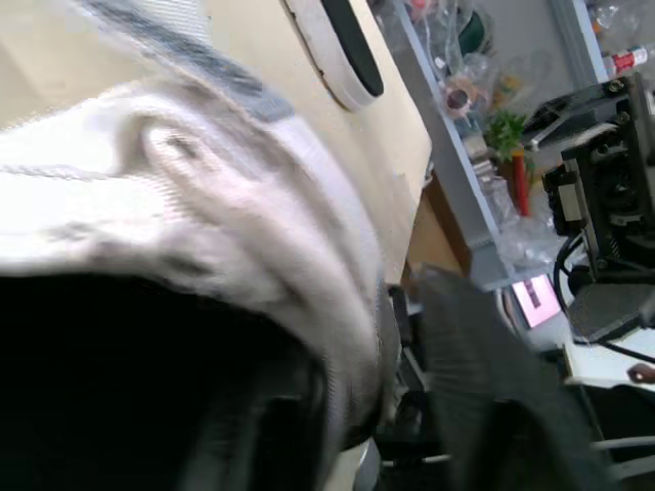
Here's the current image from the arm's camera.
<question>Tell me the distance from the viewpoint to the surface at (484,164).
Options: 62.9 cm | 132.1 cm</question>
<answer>132.1 cm</answer>
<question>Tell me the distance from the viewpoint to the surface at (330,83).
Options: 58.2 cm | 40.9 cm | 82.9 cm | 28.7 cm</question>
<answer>28.7 cm</answer>
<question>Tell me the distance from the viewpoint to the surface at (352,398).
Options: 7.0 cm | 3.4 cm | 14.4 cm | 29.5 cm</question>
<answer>7.0 cm</answer>
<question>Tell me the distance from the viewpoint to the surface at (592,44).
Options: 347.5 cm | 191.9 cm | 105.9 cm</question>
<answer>105.9 cm</answer>
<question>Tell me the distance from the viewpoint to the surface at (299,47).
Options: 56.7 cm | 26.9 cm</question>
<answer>26.9 cm</answer>
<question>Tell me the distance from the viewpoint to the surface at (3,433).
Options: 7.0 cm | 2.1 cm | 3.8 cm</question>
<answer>7.0 cm</answer>
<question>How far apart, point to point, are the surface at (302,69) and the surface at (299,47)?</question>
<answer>2.0 cm</answer>
